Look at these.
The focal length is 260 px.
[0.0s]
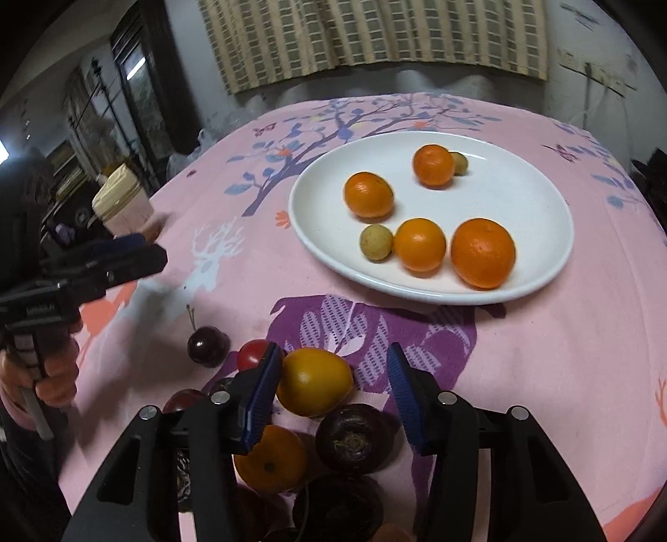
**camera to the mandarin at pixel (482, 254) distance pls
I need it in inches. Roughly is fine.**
5in

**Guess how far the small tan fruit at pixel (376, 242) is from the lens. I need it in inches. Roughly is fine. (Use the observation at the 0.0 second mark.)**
7in

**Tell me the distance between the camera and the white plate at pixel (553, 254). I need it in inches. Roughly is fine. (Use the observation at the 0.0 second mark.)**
5in

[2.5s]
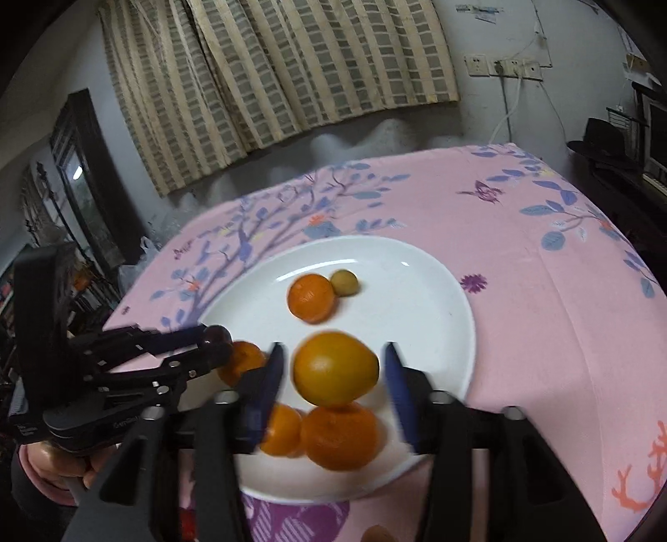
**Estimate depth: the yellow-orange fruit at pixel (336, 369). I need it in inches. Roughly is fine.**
4in

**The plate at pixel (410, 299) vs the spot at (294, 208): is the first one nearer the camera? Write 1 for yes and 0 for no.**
1

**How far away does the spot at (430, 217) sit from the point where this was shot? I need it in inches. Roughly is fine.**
12in

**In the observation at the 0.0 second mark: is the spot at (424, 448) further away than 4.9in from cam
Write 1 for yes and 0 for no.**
0

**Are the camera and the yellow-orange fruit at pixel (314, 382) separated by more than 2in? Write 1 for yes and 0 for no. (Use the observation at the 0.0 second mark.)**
1

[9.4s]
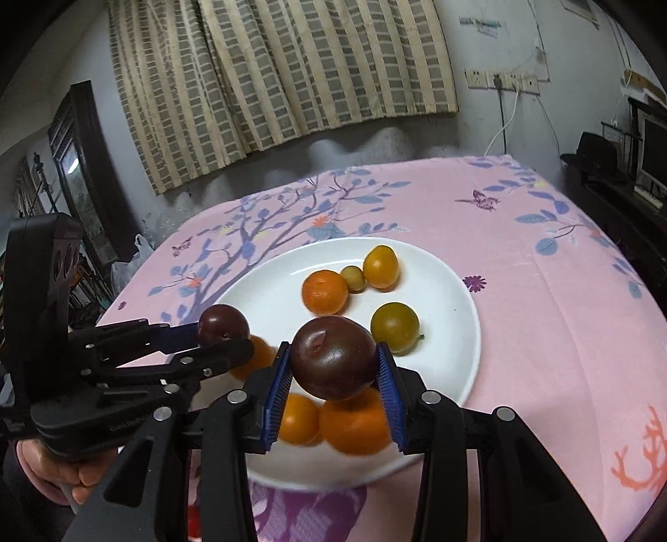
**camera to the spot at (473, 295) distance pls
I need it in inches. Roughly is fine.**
9in

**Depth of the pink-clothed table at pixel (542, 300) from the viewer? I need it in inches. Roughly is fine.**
7in

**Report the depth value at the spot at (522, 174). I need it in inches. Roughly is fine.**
14in

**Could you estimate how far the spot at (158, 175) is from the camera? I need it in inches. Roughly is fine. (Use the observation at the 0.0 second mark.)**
59in

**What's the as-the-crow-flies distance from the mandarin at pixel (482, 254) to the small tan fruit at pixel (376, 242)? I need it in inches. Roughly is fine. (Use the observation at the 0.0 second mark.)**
3in

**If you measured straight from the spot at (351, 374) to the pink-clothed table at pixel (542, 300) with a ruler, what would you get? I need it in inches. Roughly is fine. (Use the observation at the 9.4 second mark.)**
8in

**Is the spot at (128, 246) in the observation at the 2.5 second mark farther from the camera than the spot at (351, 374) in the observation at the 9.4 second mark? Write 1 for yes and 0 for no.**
1

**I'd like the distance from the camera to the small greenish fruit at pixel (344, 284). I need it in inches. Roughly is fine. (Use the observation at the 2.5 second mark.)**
9in

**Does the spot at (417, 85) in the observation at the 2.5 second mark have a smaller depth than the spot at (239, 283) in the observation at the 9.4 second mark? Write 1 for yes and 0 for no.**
0

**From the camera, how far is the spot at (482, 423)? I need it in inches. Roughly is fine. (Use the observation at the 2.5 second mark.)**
3in

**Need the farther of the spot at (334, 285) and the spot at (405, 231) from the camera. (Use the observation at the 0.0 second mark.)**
the spot at (334, 285)

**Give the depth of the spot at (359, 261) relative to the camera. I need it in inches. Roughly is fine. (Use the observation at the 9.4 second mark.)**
11in

